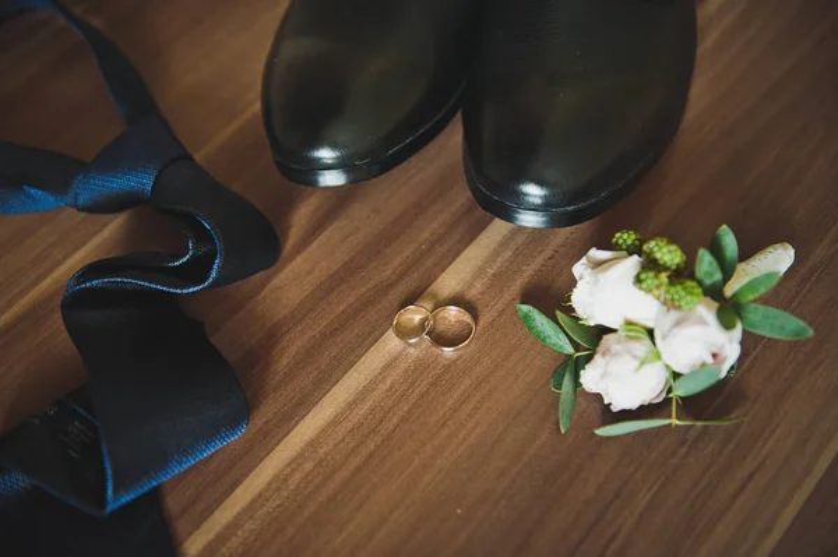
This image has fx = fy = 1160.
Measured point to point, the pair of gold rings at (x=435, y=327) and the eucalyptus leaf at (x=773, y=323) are 17cm apart.
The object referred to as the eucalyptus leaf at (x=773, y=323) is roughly 3cm long.
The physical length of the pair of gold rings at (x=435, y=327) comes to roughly 4cm.
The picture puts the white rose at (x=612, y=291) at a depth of 51cm.
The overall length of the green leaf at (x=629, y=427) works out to 4cm.
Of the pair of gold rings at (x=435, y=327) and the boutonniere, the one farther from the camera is the pair of gold rings.
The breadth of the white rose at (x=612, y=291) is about 4cm.
